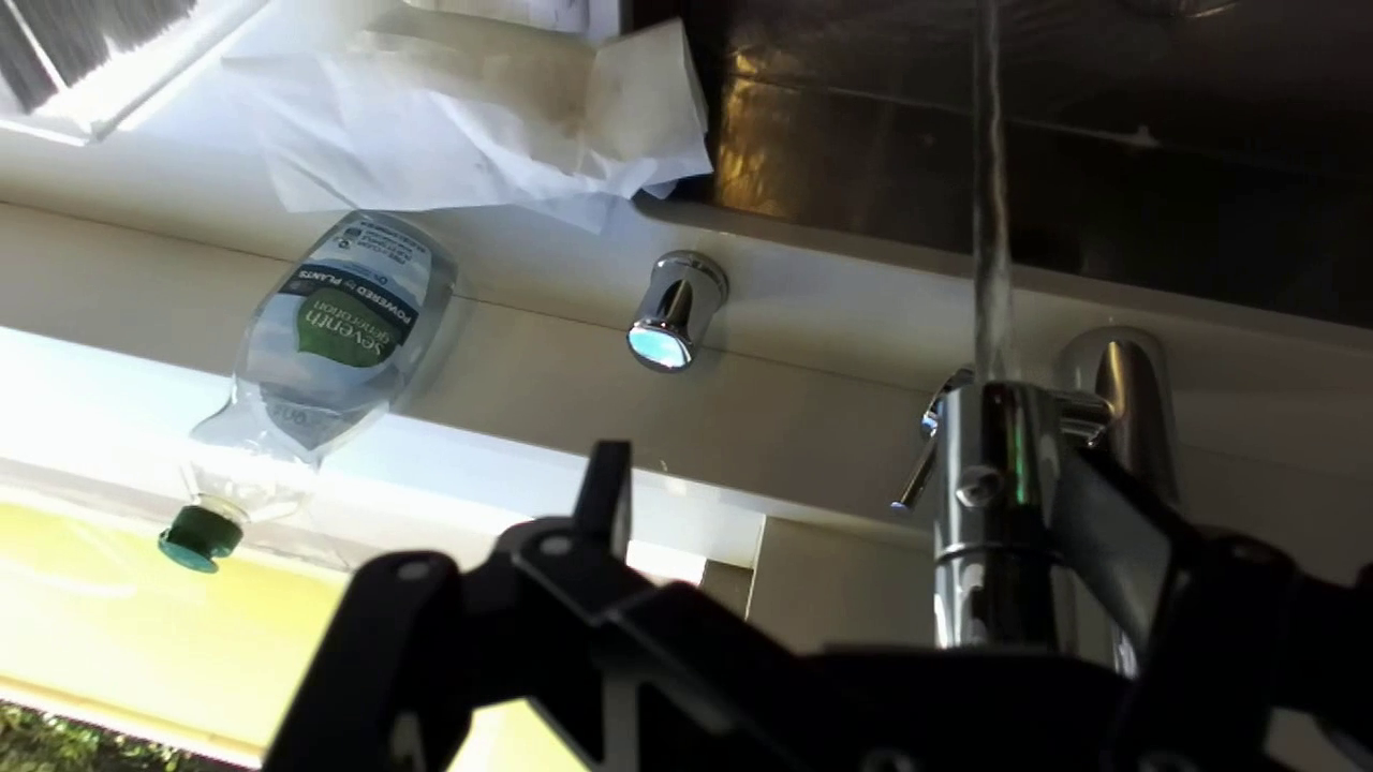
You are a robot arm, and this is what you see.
open gripper how much for the dish soap bottle at x=345, y=323?
(A) 72 mm
(B) 281 mm
(C) 114 mm
(D) 179 mm

A

What length does the dish soap bottle at x=345, y=323 have?
(A) 48 mm
(B) 103 mm
(C) 220 mm

C

i need the depth for the dish soap bottle at x=345, y=323
(A) 294 mm
(B) 198 mm
(C) 437 mm
(D) 133 mm

C

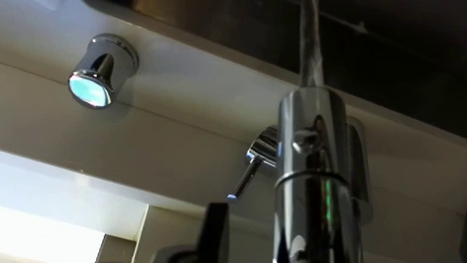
What length does the chrome knob at x=107, y=66 have?
(A) 71 mm
(B) 103 mm

A

i need the depth for the chrome knob at x=107, y=66
(A) 384 mm
(B) 203 mm

A

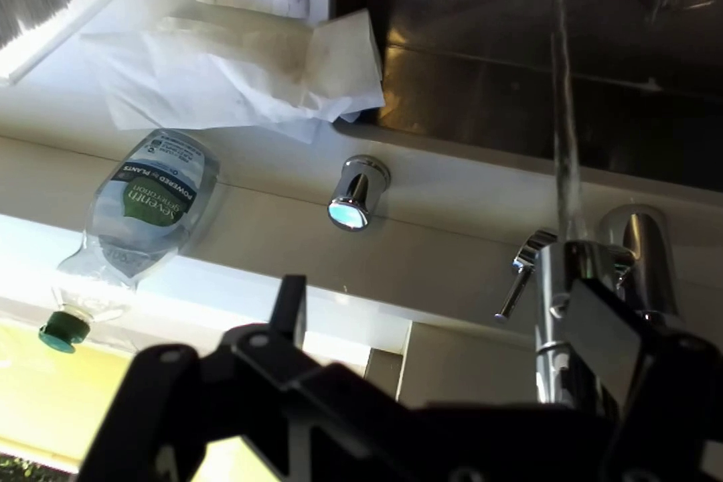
i need the depth for the dish soap bottle at x=148, y=206
(A) 955 mm
(B) 433 mm
(C) 643 mm
(D) 1418 mm

B

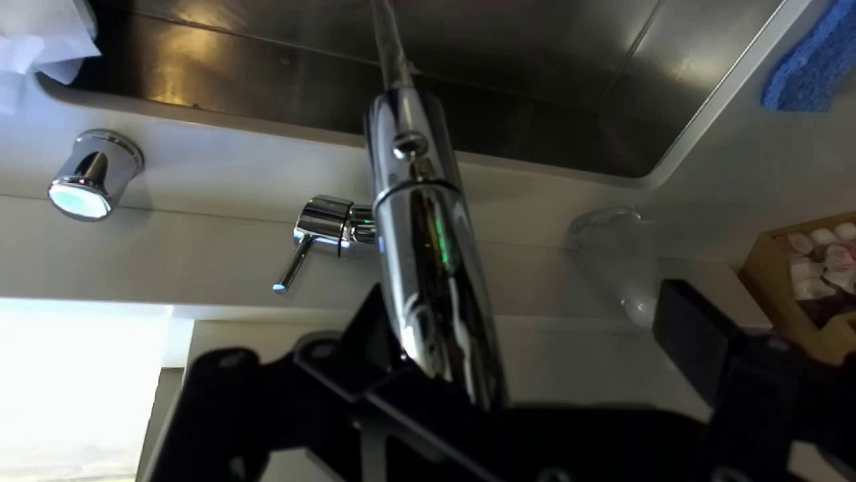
i need the depth for the chrome knob at x=102, y=166
(A) 701 mm
(B) 361 mm
(C) 1360 mm
(D) 2639 mm

B

